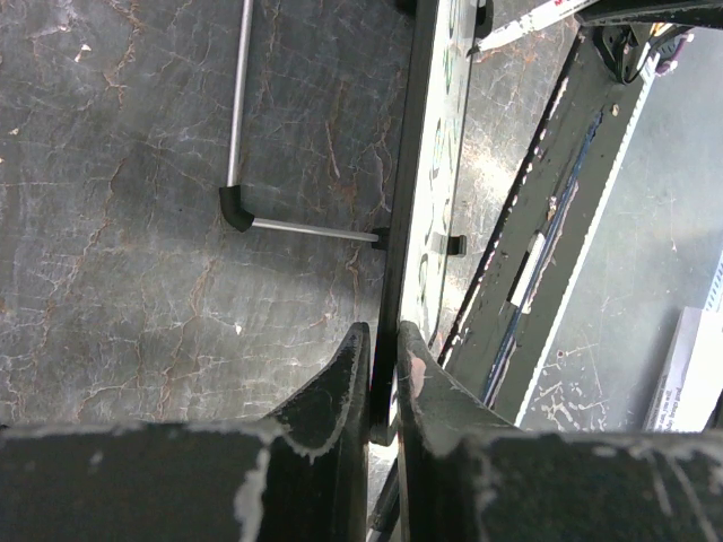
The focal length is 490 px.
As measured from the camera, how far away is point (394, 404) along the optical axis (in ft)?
0.28

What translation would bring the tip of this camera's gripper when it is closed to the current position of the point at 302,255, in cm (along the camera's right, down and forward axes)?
(-4.2, -2.8, 14.6)

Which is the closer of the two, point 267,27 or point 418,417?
point 418,417

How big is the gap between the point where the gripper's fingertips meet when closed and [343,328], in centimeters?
17.2

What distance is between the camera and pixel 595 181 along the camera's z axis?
1.534 feet

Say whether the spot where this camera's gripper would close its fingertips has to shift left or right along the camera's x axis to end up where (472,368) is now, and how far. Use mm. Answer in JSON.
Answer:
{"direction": "right", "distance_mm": 85}

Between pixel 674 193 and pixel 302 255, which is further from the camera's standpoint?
pixel 674 193

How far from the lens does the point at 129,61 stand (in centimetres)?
23.0

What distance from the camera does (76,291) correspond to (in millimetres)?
230

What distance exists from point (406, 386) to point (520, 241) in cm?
34.7

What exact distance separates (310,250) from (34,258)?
136 mm

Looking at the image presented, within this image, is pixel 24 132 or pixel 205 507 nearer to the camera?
pixel 205 507

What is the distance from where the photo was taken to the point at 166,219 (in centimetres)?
24.9

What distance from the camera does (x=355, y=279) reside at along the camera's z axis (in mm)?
319

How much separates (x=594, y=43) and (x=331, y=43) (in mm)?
291

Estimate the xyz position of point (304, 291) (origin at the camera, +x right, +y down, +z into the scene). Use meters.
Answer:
(-0.034, 0.013, 0.299)

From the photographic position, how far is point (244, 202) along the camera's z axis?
270 mm

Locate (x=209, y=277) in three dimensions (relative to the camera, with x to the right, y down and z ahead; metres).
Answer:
(-0.081, 0.003, 0.265)

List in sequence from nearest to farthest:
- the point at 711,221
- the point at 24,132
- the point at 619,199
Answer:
the point at 24,132, the point at 619,199, the point at 711,221

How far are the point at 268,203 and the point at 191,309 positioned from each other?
0.07m

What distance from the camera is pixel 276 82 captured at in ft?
0.89

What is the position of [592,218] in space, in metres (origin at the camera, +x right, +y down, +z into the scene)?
(0.230, -0.052, 0.473)

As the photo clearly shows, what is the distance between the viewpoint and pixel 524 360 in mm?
436

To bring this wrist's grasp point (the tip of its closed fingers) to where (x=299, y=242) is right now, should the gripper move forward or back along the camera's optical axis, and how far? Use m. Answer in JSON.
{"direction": "forward", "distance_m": 0.143}

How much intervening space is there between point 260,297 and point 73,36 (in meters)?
0.15

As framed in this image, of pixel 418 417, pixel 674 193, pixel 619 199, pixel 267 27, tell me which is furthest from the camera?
pixel 674 193

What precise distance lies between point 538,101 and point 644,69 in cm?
18.2
